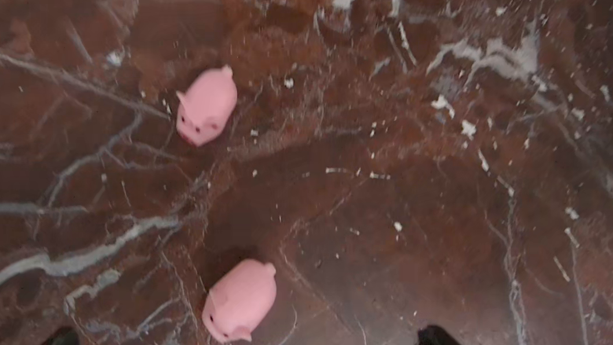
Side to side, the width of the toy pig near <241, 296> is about 3.2 cm.
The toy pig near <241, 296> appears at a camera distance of 21.6 cm.
